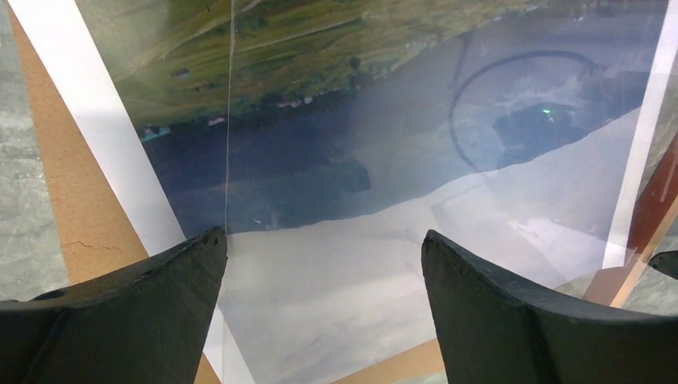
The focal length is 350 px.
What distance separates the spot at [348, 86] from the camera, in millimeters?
Looks like 144 mm.
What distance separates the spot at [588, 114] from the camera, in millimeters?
Looks like 196 mm.
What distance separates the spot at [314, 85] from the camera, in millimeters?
Looks like 139 mm.
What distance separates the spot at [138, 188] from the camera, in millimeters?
Looks like 134 mm.
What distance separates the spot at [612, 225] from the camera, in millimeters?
Looks like 253 mm.
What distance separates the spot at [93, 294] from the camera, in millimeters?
Looks like 76 mm.
